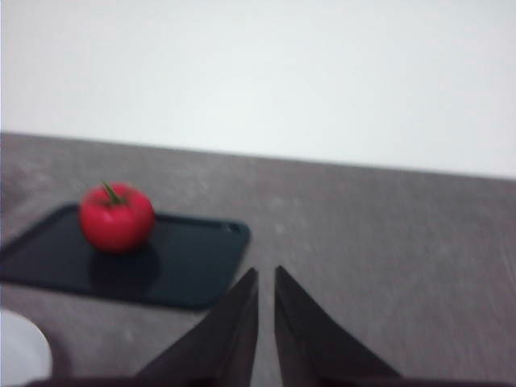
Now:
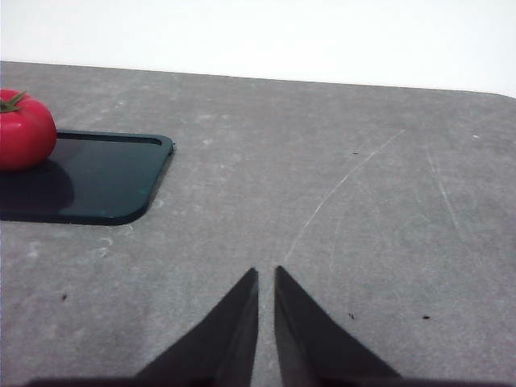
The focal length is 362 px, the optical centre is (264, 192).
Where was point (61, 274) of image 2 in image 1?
hidden
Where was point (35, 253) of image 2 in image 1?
[129, 336]
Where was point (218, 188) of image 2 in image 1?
hidden
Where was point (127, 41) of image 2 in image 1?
[213, 129]
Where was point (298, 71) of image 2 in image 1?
[367, 157]
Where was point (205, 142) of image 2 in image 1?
[277, 229]
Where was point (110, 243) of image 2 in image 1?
hidden
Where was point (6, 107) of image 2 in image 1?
[118, 201]
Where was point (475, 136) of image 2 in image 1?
out of view
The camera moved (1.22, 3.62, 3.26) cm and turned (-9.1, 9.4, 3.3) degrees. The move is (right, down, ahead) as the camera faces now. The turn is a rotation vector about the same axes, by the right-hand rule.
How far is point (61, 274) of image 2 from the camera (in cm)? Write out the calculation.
In image 1: hidden, so can't triangulate
Depth by eye: about 26.4 cm
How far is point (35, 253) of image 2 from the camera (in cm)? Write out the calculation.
In image 1: (129, 336)
Lens distortion: small
Corrected for the turn = (129, 336) rotated by (9.1, -9.4, -3.3) degrees = (73, 290)
Disparity in x = 73 - 35 = 38 px
Pixels from centre = 73 - 264 = -191 px
Depth = (focal length * move right - pixels from centre * move ahead) / disparity = (362 * 1.22 - (-191) * 3.26) / 38 = (441.64 - (-622.66)) / 38 = 1064.3 / 38 = 28.0 cm
